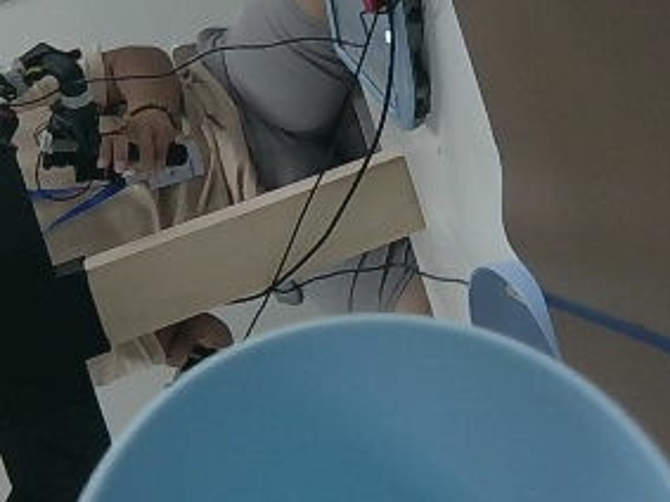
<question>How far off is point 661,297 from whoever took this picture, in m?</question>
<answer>0.543</answer>
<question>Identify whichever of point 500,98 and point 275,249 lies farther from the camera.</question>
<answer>point 275,249</answer>
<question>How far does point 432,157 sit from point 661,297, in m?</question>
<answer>0.550</answer>
